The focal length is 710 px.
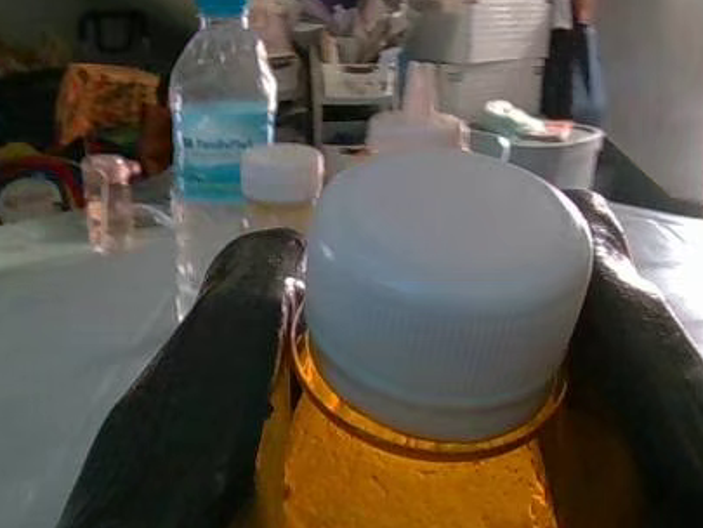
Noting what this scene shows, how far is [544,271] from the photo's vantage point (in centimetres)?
6.5

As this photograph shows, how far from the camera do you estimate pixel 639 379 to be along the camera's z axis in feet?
0.21

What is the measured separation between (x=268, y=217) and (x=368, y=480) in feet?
0.80

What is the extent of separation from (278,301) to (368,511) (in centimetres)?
2.6

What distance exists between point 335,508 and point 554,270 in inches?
1.44

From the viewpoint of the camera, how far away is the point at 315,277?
0.228 ft

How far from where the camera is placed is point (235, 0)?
1.253ft

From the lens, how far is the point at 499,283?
6.3 cm

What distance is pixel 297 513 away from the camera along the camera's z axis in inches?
3.23

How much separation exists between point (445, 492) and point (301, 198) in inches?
9.48

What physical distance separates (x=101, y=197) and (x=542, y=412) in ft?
3.96

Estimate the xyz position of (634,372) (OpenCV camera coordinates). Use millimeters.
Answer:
(25, 10, 64)

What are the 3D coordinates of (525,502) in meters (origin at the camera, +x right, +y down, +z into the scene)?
(0.019, 0.026, 0.078)

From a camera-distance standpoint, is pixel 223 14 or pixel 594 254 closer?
pixel 594 254

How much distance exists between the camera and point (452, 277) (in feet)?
0.20

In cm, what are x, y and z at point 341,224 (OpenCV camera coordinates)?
(-0.1, -0.4, 6.9)

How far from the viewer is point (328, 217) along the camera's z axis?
0.231ft

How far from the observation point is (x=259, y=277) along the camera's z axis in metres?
0.08

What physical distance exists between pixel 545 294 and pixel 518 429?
0.056 ft

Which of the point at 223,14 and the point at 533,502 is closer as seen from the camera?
the point at 533,502

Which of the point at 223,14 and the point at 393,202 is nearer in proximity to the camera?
the point at 393,202
